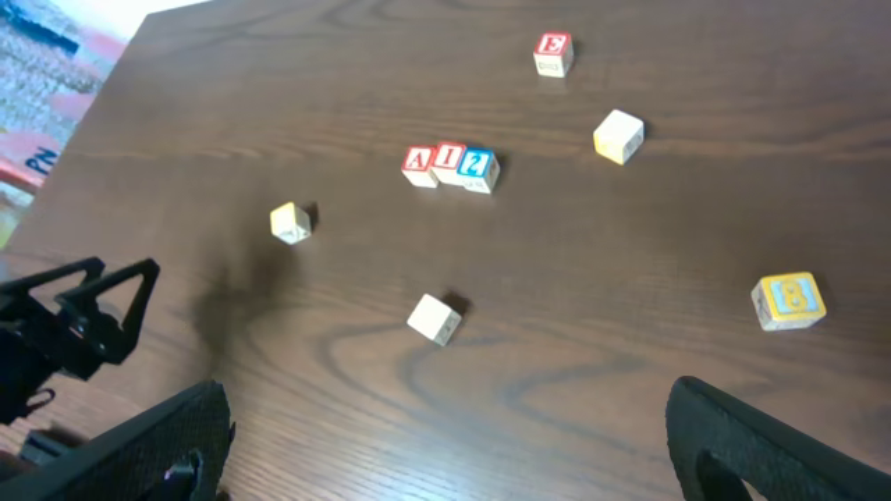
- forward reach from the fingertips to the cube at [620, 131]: 12.8 inches
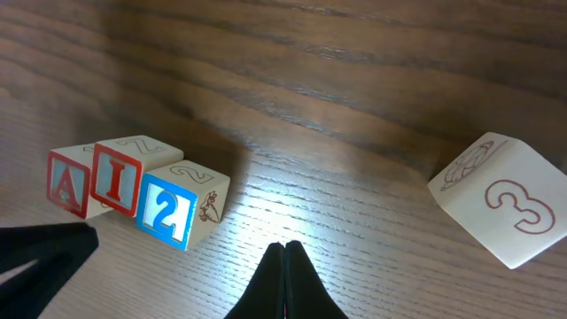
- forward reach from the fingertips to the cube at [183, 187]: 1.4 inches
